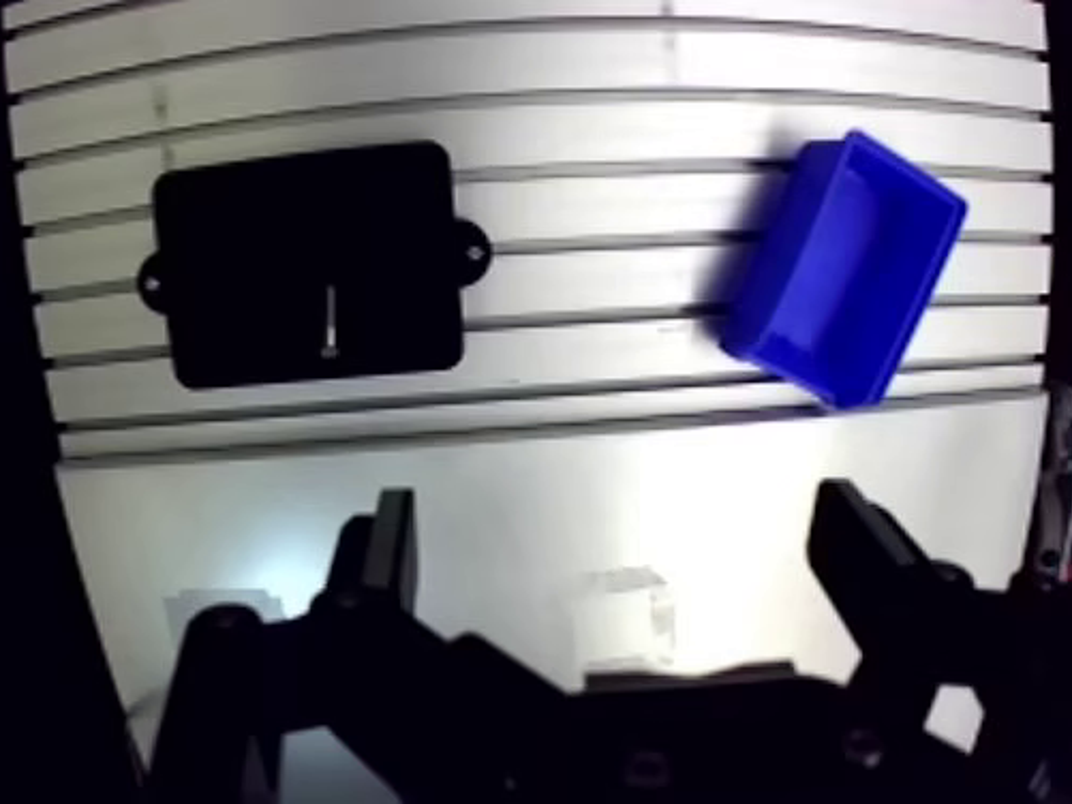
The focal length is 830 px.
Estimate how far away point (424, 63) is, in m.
0.50
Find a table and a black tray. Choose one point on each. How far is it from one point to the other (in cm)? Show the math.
Table: pixel (598, 131), depth ~ 51.5 cm
Black tray: pixel (234, 234), depth ~ 51.7 cm
Gap in the image plane ~ 24.9 cm
Depth gap = 51.7 - 51.5 = 0.2 cm
Total distance = sqrt(gap in the image plane**2 + depth gap**2) = sqrt(24.9**2 + 0.2**2) = 24.9 cm
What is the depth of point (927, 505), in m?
0.58
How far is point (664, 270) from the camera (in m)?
0.54
